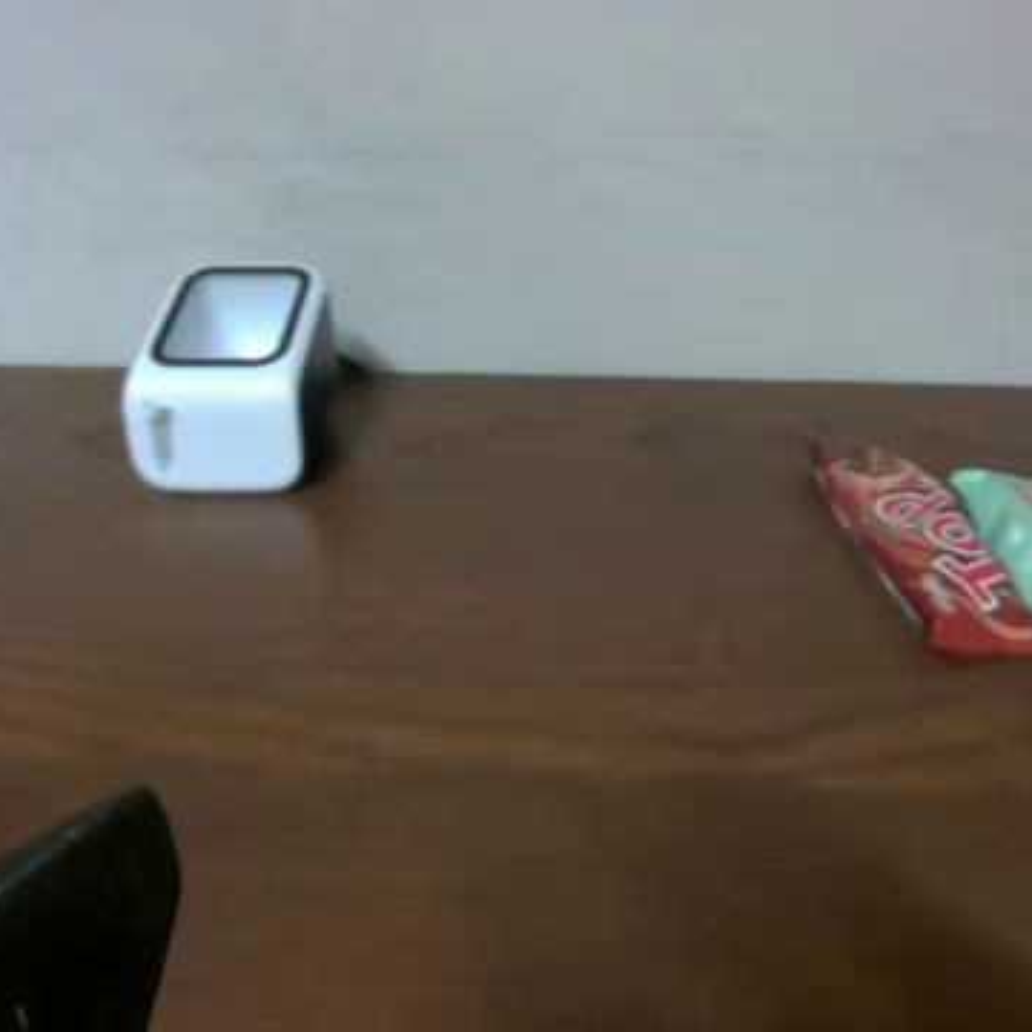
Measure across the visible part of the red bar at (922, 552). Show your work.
Real span ~ 4.7 cm
Opposite edges: (886, 579), (968, 520)
Apparent span = sqrt((968 - 886)**2 + (579 - 520)**2) = 101 px
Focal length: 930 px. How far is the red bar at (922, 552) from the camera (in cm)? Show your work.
Depth = focal length * real span / apparent span = 930 * 4.7 / 101 = 43.3 cm
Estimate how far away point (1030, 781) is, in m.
0.319
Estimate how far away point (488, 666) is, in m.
0.371
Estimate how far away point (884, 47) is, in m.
0.519
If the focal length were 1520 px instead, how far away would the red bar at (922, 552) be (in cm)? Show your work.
Depth = focal length * real span / apparent span = 1520 * 4.7 / 101 = 70.7 cm
